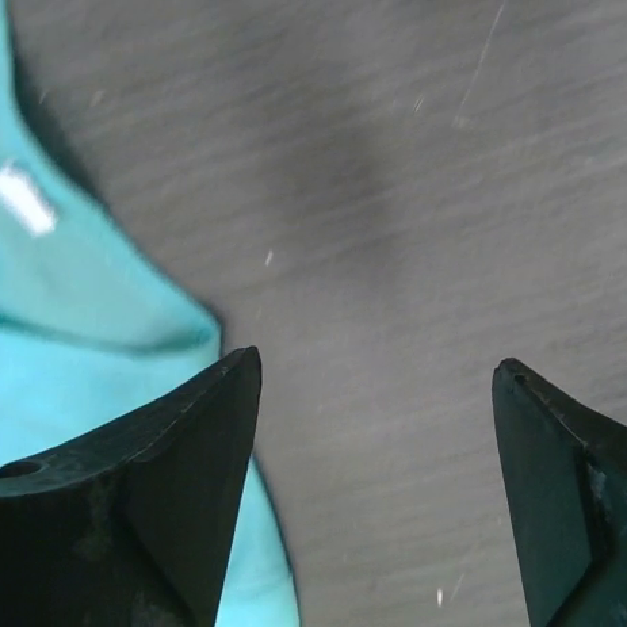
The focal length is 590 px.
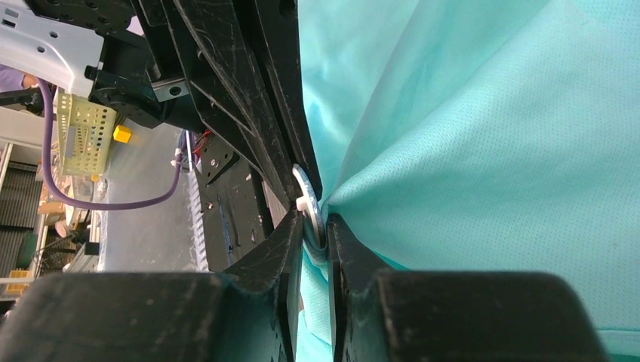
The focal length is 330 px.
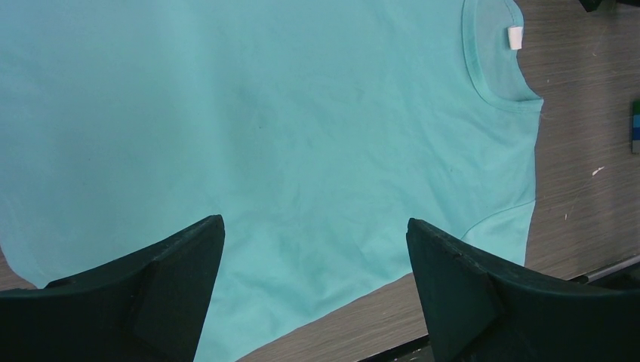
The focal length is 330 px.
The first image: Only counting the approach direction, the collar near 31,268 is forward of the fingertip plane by 3.3 inches.
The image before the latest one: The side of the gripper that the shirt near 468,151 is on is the right.
